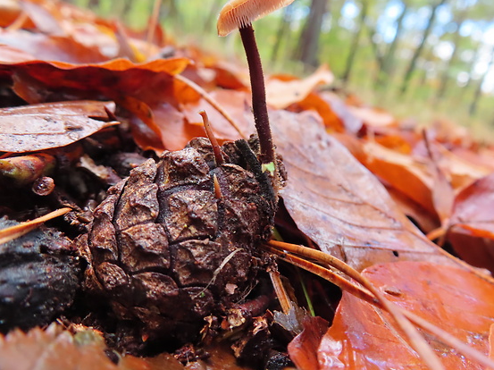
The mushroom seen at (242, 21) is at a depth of 82 millimeters.
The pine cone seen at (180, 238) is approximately 37 millimeters in width.
